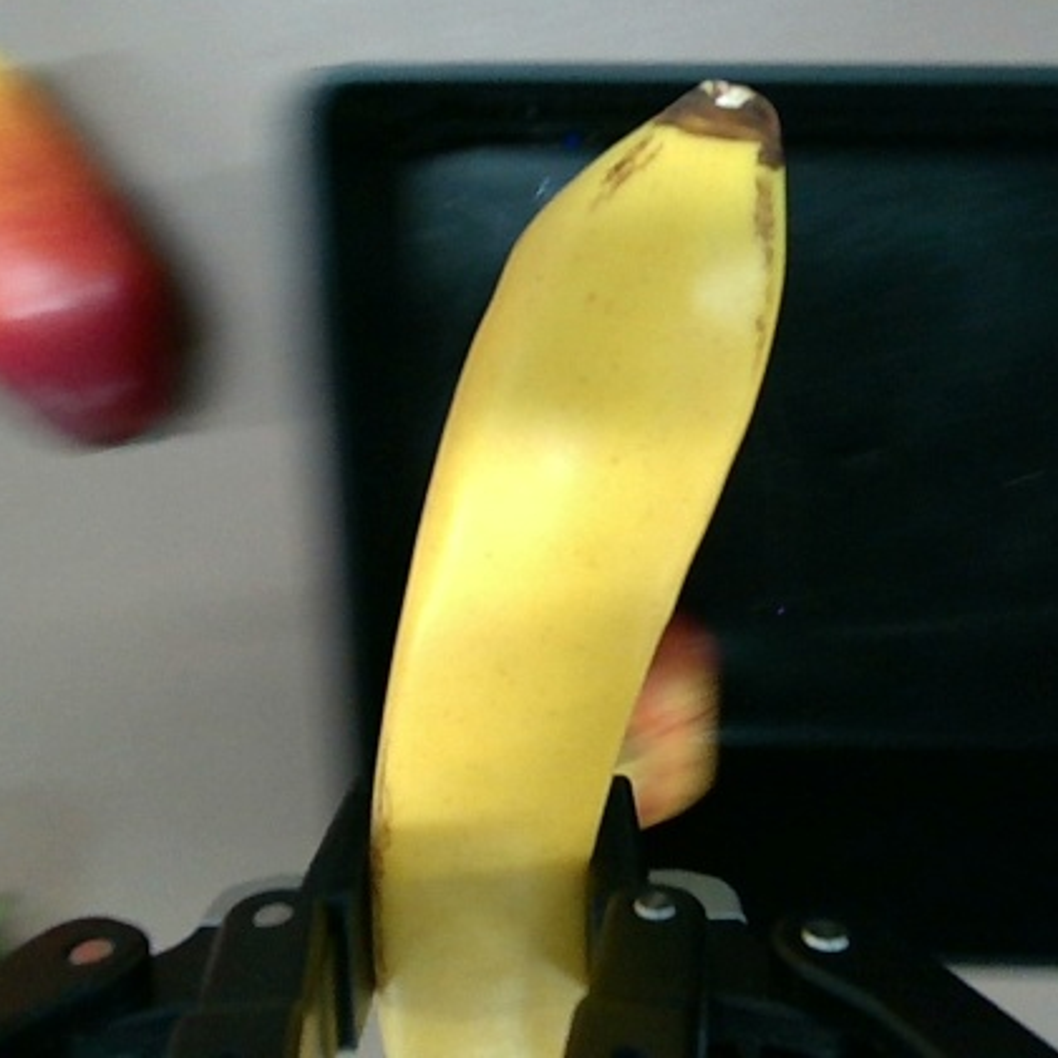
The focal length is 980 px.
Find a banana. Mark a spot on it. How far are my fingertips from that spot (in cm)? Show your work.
Where the fingertips would meet: pixel (490, 833), depth ≈ 16.4 cm
Banana: pixel (603, 404), depth ≈ 11.4 cm
Ahead = object depth - fingertip depth = 11.4 - 16.4 = -5.0 cm
Right of the fingertips ≈ 1.6 cm
Down from the fingertips ≈ -6.9 cm
Straight-line distance = √(ahead² + right² + down²) = √((-5.0)² + 1.6² + (-6.9)²) = 8.7 cm
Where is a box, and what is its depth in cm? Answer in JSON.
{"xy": [1016, 585], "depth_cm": 34.6}
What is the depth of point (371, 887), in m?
0.137
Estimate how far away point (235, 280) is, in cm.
32.0
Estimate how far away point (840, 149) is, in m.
0.300
